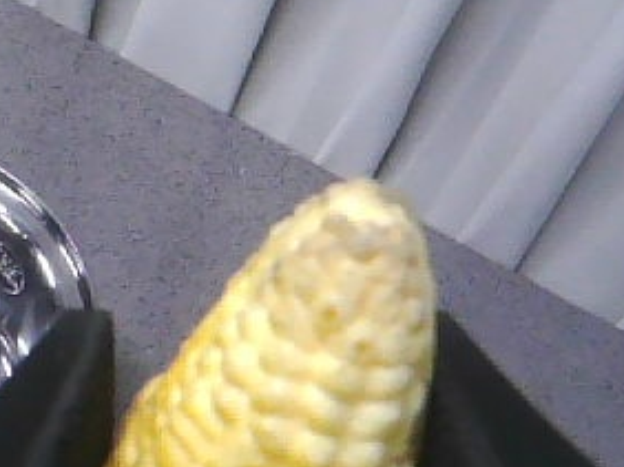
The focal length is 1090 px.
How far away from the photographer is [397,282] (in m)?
0.102

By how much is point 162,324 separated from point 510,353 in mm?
252

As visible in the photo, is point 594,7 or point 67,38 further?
point 67,38

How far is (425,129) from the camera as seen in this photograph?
824mm

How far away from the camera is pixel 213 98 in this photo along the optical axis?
2.798 ft

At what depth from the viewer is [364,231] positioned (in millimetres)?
103

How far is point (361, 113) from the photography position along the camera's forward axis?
2.644 ft

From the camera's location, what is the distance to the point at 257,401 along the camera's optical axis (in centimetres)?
9.8

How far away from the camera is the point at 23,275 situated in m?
0.565

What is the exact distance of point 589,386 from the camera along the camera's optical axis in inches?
31.62

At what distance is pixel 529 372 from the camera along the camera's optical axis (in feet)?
2.596

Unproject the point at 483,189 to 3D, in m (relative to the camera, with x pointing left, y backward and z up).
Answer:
(-0.129, -0.828, 0.033)

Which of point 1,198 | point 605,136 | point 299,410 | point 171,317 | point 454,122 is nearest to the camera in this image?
point 299,410

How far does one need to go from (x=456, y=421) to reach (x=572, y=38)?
0.679 metres

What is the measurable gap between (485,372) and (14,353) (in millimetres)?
506

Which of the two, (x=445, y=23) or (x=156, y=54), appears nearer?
(x=445, y=23)

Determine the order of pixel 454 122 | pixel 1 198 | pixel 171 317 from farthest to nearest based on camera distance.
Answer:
pixel 454 122
pixel 171 317
pixel 1 198

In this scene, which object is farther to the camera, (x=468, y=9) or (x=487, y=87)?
(x=487, y=87)

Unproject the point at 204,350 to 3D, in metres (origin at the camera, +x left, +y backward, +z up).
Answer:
(0.010, -0.105, -0.011)

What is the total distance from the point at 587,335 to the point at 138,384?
353 millimetres

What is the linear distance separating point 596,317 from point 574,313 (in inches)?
0.78

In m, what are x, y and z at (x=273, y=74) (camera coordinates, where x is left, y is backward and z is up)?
(0.030, -0.835, 0.123)

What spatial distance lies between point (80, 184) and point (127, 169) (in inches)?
1.60
